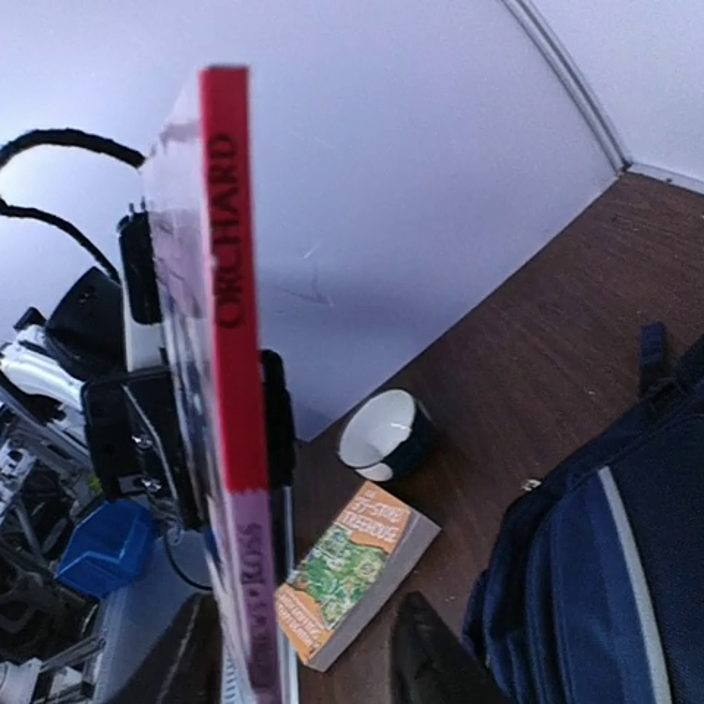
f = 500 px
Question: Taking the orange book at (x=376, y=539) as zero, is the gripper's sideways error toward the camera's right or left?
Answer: left

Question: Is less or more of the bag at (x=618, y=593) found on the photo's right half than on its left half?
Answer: more

